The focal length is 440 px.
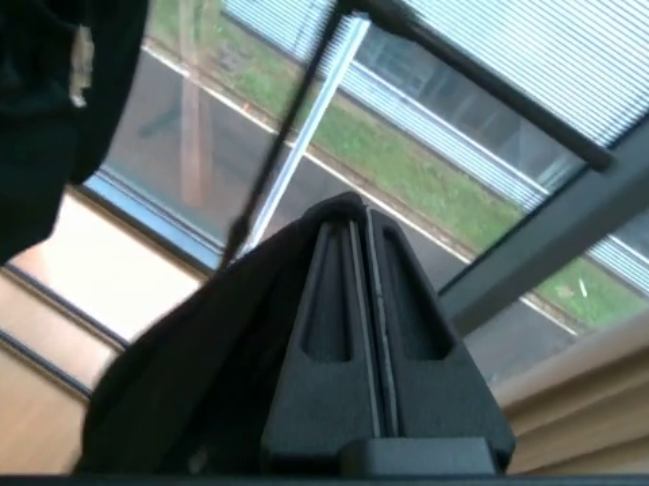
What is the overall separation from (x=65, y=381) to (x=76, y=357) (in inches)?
2.28

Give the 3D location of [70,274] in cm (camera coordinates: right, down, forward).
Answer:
(-65.0, 8.1, 112.5)

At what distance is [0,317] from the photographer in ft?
3.392

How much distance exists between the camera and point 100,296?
1120mm

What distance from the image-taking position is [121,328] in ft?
3.627

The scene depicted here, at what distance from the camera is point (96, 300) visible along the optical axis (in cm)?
111.5

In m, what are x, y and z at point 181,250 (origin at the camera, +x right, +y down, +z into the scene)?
(-0.404, 0.021, 1.251)

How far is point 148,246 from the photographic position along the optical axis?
123.9 cm

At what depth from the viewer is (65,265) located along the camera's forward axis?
44.59 inches

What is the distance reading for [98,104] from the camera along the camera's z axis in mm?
694

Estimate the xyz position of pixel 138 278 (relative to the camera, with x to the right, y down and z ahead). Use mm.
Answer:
(-496, 95, 1175)

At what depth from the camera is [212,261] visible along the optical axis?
1281 millimetres

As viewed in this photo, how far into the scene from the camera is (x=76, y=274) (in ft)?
3.705

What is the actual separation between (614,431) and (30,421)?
1.168 metres
